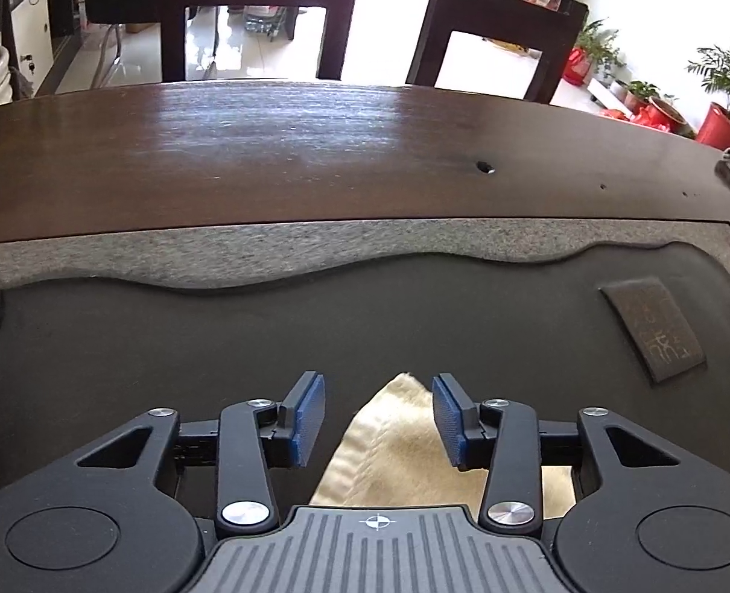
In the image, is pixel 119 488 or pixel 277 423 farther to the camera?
pixel 277 423

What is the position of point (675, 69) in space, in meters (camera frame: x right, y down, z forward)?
(1.920, -1.385, 2.048)

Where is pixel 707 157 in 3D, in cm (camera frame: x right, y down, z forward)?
(65.2, -25.8, 64.9)

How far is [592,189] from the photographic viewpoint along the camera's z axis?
0.436m

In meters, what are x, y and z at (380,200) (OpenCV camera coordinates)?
(0.012, -0.074, 0.346)

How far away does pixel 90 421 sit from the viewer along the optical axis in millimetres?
198

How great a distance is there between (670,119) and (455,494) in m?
2.689

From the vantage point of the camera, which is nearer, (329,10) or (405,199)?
(405,199)

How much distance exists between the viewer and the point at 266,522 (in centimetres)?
6.2

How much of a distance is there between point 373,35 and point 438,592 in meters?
2.773

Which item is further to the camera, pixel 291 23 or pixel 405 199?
pixel 291 23

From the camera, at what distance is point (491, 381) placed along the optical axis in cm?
26.8

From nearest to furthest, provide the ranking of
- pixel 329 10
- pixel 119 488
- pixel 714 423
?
1. pixel 119 488
2. pixel 714 423
3. pixel 329 10

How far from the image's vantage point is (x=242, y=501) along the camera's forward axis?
6.7 cm

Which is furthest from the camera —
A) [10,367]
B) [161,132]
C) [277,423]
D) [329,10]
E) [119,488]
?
[329,10]

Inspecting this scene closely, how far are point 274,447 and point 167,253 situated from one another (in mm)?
214

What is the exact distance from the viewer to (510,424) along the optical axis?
93mm

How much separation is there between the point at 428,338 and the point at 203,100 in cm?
30.8

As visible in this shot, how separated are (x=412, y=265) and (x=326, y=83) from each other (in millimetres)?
259

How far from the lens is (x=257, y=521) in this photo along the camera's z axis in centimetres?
6.2

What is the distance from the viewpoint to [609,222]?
40.7 cm

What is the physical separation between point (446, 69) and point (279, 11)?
979 millimetres

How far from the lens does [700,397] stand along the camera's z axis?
0.961 feet
